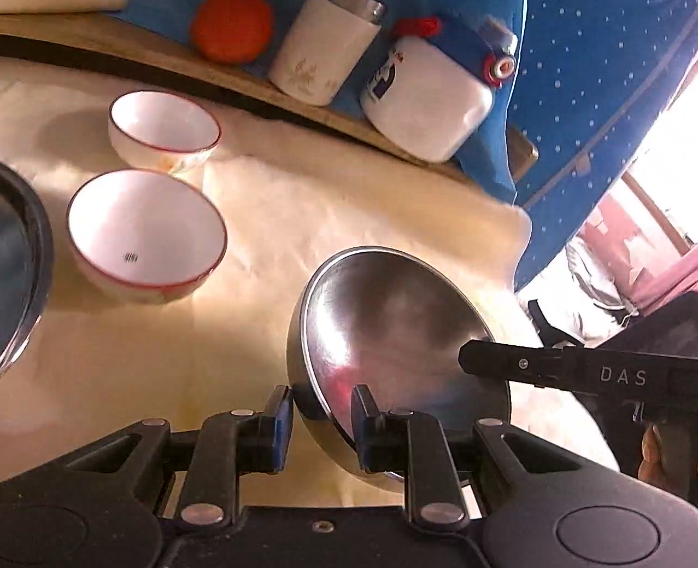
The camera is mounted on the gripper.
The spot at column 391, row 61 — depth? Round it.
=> Approximately 33 centimetres.
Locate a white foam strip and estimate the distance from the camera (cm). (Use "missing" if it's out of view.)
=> missing
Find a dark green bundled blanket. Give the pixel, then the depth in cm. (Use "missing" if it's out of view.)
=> missing
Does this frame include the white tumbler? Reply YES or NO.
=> YES.
